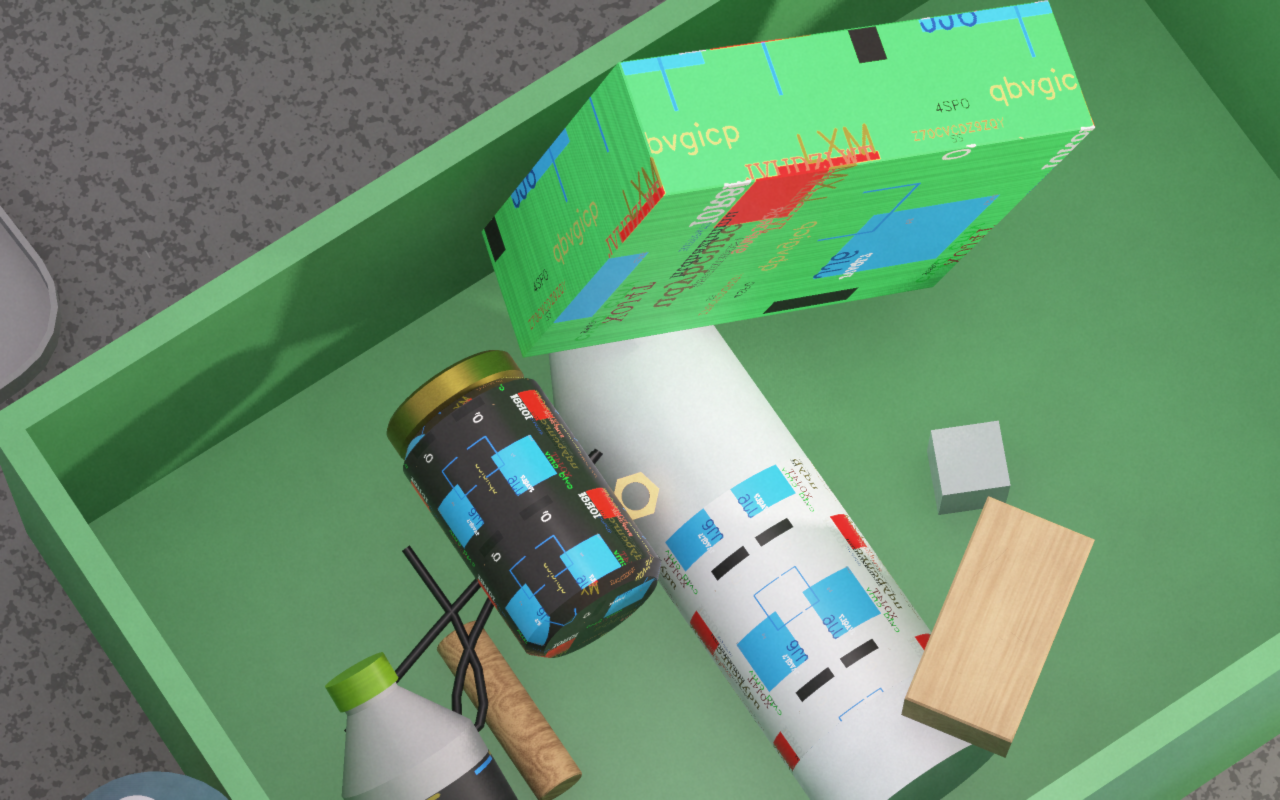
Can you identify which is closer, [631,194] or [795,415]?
[631,194]

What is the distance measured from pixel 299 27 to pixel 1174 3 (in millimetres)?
418

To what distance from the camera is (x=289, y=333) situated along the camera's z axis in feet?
7.44

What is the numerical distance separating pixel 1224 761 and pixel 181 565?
1.599 feet

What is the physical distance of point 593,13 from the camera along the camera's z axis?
241.3 cm

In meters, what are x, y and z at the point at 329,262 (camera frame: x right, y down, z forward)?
(-0.137, -0.061, 2.219)

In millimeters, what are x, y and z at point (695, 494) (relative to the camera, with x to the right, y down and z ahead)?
(25, 42, 2246)

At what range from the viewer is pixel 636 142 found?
2105 millimetres

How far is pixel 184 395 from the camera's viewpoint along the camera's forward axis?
2.25 m

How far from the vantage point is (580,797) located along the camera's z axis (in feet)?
7.51

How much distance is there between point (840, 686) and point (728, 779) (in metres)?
0.10

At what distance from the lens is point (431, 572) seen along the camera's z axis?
7.620ft

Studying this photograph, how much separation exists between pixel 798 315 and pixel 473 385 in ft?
0.70

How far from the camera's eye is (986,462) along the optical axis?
230.7 centimetres

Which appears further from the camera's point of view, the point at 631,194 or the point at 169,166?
the point at 169,166

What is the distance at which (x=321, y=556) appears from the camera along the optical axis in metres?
2.33

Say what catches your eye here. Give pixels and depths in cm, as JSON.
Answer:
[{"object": "jar", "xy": [523, 504], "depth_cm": 218.8}, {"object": "cylinder", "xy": [515, 719], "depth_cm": 227.7}]
